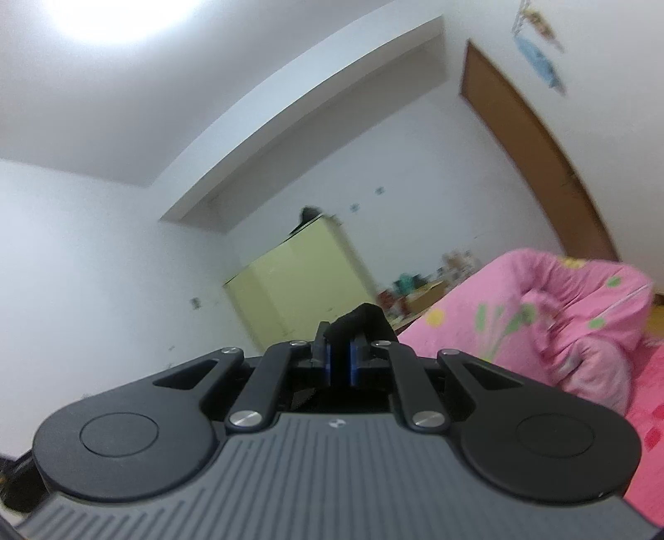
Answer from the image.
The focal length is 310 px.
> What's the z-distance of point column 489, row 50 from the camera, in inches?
56.1 inches.
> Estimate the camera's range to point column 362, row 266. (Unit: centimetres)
270.2 centimetres.
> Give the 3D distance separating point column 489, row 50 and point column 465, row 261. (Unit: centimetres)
165.7 centimetres.
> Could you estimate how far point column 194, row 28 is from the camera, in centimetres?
129.9 centimetres.
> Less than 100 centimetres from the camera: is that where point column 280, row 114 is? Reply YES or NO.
NO.
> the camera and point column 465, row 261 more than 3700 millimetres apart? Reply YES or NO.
NO.
